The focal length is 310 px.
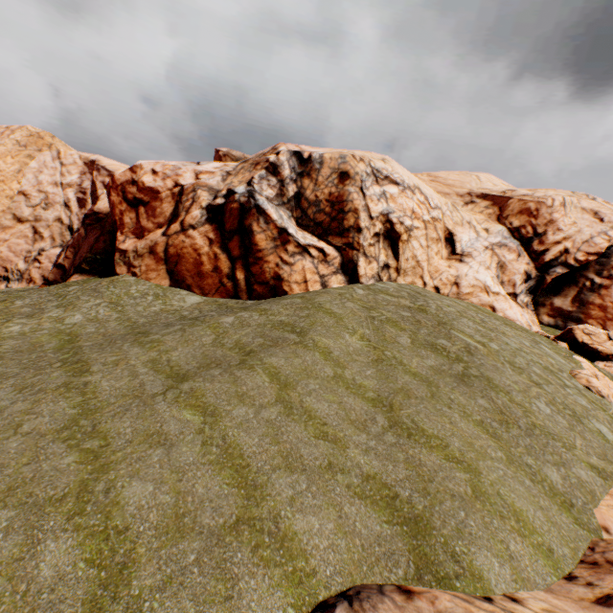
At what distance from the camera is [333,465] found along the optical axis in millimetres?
9211

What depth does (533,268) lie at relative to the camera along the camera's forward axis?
33.5 metres

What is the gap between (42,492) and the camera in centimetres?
748

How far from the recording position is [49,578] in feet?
19.2

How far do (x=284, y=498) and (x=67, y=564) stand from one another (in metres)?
4.59

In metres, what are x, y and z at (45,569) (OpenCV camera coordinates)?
(-5.10, 5.13, 5.98)

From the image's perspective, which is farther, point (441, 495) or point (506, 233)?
point (506, 233)

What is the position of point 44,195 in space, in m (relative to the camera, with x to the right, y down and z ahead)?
(-43.78, -18.49, 51.22)

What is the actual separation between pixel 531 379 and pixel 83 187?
211 feet

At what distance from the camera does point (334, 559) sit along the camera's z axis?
6883 millimetres

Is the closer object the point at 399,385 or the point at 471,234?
the point at 399,385

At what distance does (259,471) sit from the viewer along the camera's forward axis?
8664mm

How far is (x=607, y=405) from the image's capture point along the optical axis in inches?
658

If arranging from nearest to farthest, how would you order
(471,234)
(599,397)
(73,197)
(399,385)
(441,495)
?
(441,495) < (399,385) < (599,397) < (471,234) < (73,197)

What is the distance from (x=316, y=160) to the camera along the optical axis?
26.4 metres

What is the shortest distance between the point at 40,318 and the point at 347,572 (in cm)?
2383

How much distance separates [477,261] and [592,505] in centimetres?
2568

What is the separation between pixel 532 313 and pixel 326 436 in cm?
3313

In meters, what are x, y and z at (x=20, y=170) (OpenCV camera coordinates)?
(-48.36, -22.92, 51.84)

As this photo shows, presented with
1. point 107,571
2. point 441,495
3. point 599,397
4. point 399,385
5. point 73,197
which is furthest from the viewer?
point 73,197

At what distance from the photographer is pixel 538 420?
1329cm

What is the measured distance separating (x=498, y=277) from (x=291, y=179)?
958 inches
